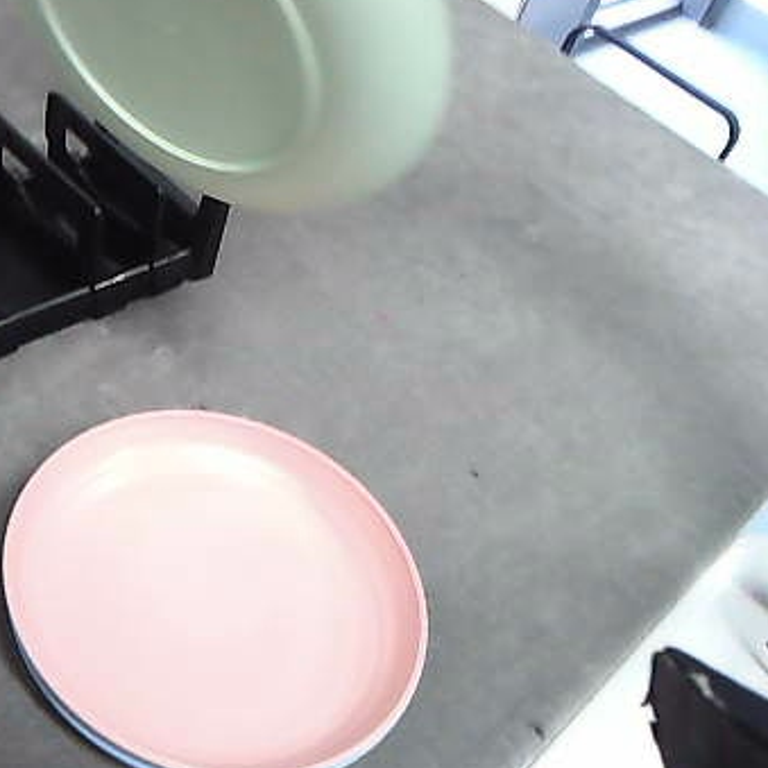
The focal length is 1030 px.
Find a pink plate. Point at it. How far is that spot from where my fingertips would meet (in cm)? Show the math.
Where the fingertips would meet: pixel (286, 684), depth ≈ 12.3 cm
Pink plate: pixel (218, 606), depth ≈ 49.4 cm
Forward = object depth - fingertip depth = 49.4 - 12.3 = 37.1 cm
Right of the fingertips ≈ -3.0 cm
Down from the fingertips ≈ 5.1 cm
Straight-line distance = √(forward² + right² + down²) = √(37.1² + (-3.0)² + 5.1²) = 37.6 cm
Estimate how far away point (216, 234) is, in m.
0.639
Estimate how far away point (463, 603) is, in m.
0.543
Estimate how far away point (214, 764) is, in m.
0.437
